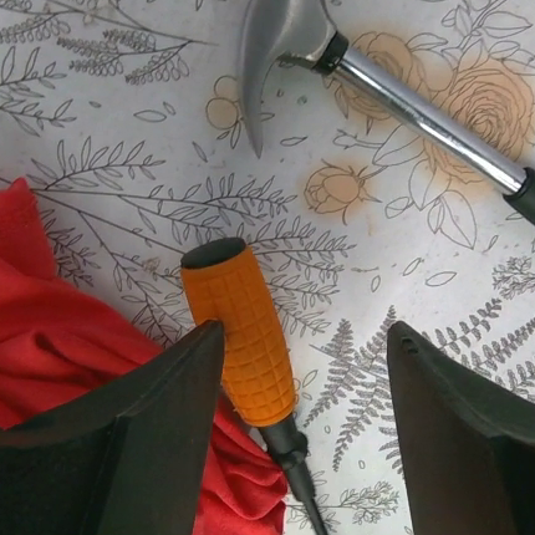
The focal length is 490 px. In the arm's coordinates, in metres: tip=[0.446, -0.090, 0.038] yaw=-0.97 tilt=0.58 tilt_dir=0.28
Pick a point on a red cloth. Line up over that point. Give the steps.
Red cloth: pixel (1, 327)
Spot straight below the gripper: (288, 297)
Offset right in the image ≈ -0.087 m
Offset up in the image ≈ 0.006 m (as if seen from straight overhead; perspective puts the point's pixel below the landing spot)
Image right, in the arm's axes = (cos(yaw), sin(yaw)) = (cos(-0.97), sin(-0.97)) = (0.565, -0.825)
Image up, in the arm's axes = (-sin(yaw), cos(yaw)) = (0.825, 0.565)
Move = offset right × image right + offset up × image up = -0.087 × (0.565, -0.825) + 0.006 × (0.825, 0.565) = (-0.044, 0.075) m
New position = tip + move = (0.446, -0.090) + (-0.044, 0.075) = (0.402, -0.015) m
Distance to move = √((-0.044)² + 0.075²) = 0.087 m
Lined up already (within 0.02 m)? 0.087 ≥ 0.02, so no
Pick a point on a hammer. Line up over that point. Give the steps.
Hammer: pixel (437, 130)
Spot straight below the gripper: (288, 297)
Offset right in the image ≈ 0.047 m
Offset up in the image ≈ 0.059 m
Image right, in the arm's axes = (cos(yaw), sin(yaw)) = (cos(-0.97), sin(-0.97)) = (0.565, -0.825)
Image up, in the arm's axes = (-sin(yaw), cos(yaw)) = (0.825, 0.565)
Move = offset right × image right + offset up × image up = 0.047 × (0.565, -0.825) + 0.059 × (0.825, 0.565) = (0.075, -0.005) m
New position = tip + move = (0.446, -0.090) + (0.075, -0.005) = (0.521, -0.095) m
Distance to move = √(0.075² + (-0.005)²) = 0.075 m
Lined up already (within 0.02 m)? 0.075 ≥ 0.02, so no
